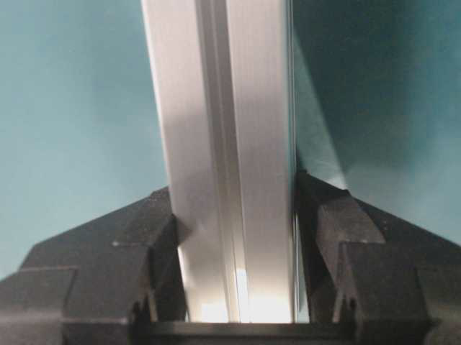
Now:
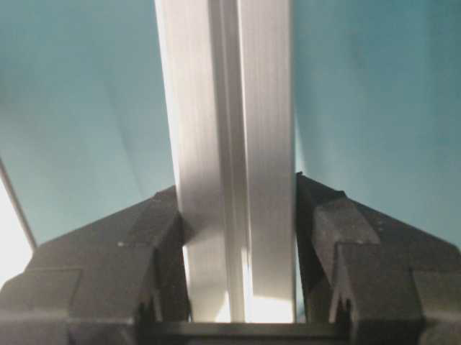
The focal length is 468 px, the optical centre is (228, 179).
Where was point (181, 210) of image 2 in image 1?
moved
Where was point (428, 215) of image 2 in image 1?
out of view
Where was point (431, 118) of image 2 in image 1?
out of view
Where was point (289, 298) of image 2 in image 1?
moved
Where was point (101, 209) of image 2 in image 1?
out of view
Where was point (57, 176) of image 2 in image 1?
out of view
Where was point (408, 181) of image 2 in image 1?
out of view
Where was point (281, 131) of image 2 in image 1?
moved
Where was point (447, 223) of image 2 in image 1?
out of view
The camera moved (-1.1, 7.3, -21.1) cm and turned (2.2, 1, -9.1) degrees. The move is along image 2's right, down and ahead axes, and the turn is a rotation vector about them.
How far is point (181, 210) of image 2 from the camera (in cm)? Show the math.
In image 1: it moved, so can't triangulate
Estimated depth ≈ 11.4 cm
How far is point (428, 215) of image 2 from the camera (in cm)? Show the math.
In image 1: out of view, so can't triangulate
Estimated depth ≈ 38.1 cm
